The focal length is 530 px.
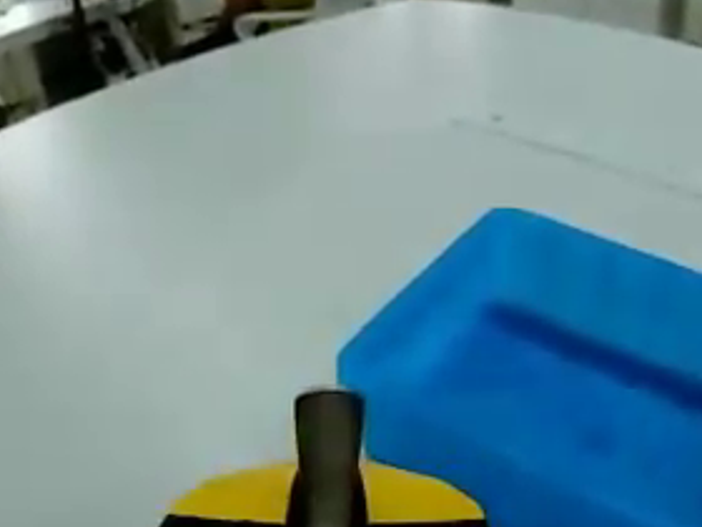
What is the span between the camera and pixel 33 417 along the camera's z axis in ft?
0.679

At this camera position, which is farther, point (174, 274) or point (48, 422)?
point (174, 274)

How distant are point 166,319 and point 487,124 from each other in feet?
1.054

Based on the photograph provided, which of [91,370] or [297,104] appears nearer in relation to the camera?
[91,370]

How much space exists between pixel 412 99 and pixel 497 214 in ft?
1.009

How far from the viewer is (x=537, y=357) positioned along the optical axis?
0.747 feet

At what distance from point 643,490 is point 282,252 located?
22.7 cm

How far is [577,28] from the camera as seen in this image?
77.9 cm

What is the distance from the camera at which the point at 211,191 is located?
14.60 inches

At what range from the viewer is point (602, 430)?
0.632 ft

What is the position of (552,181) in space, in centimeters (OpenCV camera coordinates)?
(14.5, -5.6, 35.9)

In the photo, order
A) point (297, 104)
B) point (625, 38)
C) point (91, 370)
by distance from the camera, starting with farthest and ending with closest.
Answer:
point (625, 38) → point (297, 104) → point (91, 370)

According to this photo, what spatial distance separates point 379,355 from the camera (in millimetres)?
179

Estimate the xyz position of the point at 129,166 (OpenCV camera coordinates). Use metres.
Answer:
(-0.187, -0.079, 0.416)

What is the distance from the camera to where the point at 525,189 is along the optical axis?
1.153 feet

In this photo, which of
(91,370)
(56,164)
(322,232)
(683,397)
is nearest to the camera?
(683,397)

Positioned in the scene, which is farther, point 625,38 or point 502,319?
point 625,38

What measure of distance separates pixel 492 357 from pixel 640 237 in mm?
148

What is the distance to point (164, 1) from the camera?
1988 millimetres

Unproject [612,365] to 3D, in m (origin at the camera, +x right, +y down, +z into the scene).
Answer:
(0.118, 0.048, 0.217)

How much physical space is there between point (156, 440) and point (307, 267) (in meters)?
0.130

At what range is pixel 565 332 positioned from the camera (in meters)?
0.232

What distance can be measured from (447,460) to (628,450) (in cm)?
8.4
